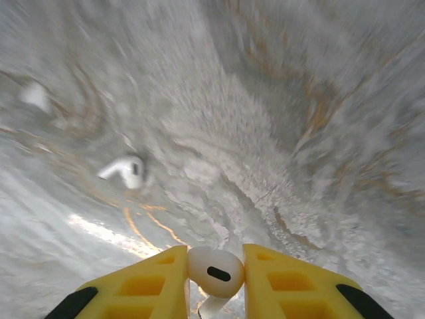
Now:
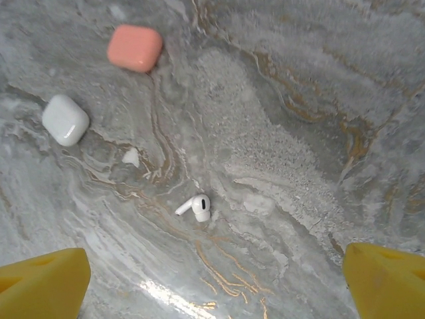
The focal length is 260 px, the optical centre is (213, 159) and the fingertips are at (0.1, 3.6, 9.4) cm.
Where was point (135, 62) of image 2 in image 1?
out of view
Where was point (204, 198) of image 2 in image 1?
[136, 162]
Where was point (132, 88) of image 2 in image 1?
out of view
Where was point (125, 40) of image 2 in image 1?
out of view
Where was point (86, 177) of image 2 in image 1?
out of view
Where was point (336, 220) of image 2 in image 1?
[284, 195]
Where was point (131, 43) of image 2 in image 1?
out of view
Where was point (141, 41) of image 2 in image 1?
out of view
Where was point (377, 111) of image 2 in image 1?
[347, 76]
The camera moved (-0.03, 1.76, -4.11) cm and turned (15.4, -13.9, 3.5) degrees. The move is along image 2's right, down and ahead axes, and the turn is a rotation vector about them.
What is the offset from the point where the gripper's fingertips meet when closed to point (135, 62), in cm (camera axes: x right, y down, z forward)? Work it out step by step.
Match in image 1: out of view, so can't triangulate
Estimated depth ≈ 25.6 cm
Right of the camera = (x - centre x) * depth / focal length = (135 - 213) * 25.6 / 260 = -7.7 cm
Down from the camera = (y - centre y) * depth / focal length = (62 - 159) * 25.6 / 260 = -9.6 cm
From the fingertips = (right, down, depth) - fingertips = (-7.7, -9.6, 25.6) - (0.1, 3.6, 9.4) = (-7.8, -13.2, 16.2) cm
Between the fingers? no
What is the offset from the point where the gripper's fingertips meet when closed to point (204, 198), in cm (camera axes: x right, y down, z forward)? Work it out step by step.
Match in image 1: (136, 162)
Lens distortion: small
Corrected for the turn = (136, 162) rotated by (-15.4, 13.9, -3.5) degrees = (202, 235)
Parallax in y = 235 - 198 = 37 px
Pixels from centre = 235 - 159 = 76 px
Depth = (focal length * move down - pixels from centre * move ahead) / parallax = (260 * 1.76 - 76 * (-4.11)) / 37 = (457.6 - (-312.36)) / 37 = 769.96 / 37 = 20.8 cm
Right of the camera = (x - centre x) * depth / focal length = (204 - 213) * 20.8 / 260 = -0.7 cm
Down from the camera = (y - centre y) * depth / focal length = (198 - 159) * 20.8 / 260 = 3.1 cm
From the fingertips = (right, down, depth) - fingertips = (-0.7, 3.1, 20.8) - (0.1, 3.6, 9.4) = (-0.8, -0.5, 11.4) cm
Between the fingers? no
